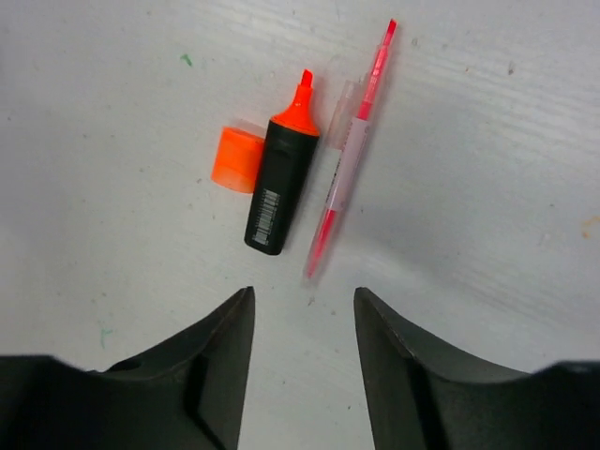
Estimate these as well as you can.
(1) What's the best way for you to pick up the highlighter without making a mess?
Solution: Grip it by its black body and keep the exposed orange tip from touching anything, since it's uncapped.
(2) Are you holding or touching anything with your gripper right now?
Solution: No, nothing
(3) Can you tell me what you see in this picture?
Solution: An uncapped black and orange highlighter lies beside its orange cap, a thin pink pen and a clear cap on a marked white surface, with two black gripper fingers in front.
(4) Can you tell me the distance from the gripper's fingers to the thin pink pen at (x=354, y=150)? Reply in plain English.
Solution: The Euclidean distance from the gripper fingertips to the thin pink pen at (x=354, y=150) is 7.3 cm.
